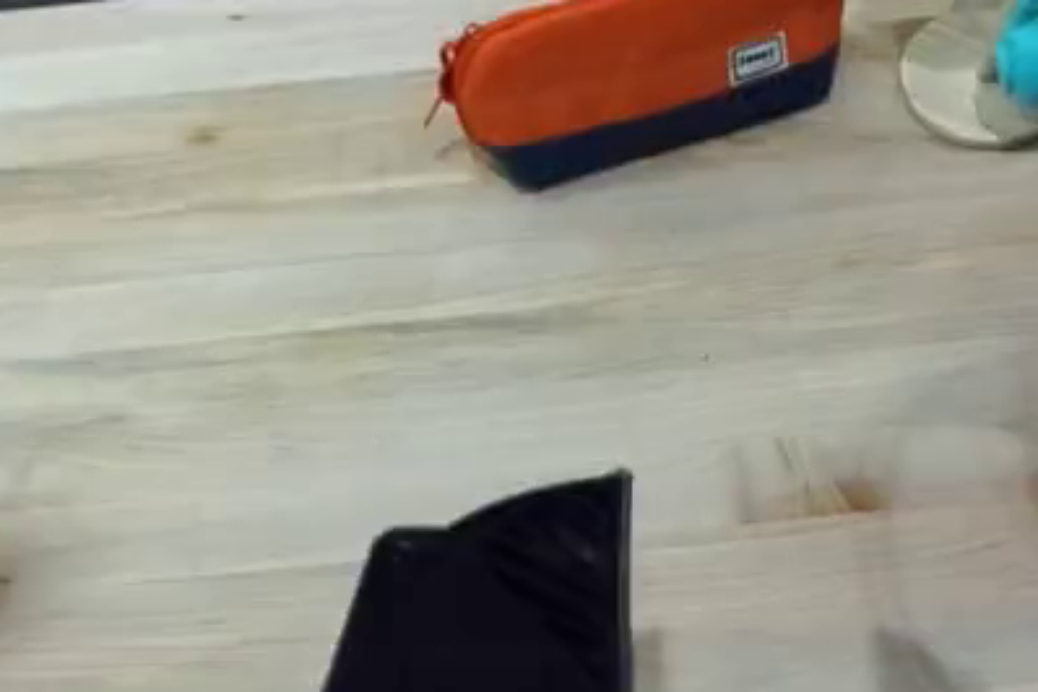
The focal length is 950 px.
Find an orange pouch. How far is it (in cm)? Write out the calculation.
Location: (643, 55)
Opposite edges: (459, 122), (843, 1)
Span in the image = √((843 − 459)² + (122 − 1)²) = 403 px
Physical span ≈ 23.1 cm
Distance = focal length × physical span ÷ span in the image = 950 × 23.1 ÷ 403 = 54.5 cm
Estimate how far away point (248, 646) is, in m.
0.483
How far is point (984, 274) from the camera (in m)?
0.539
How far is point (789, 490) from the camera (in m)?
0.497
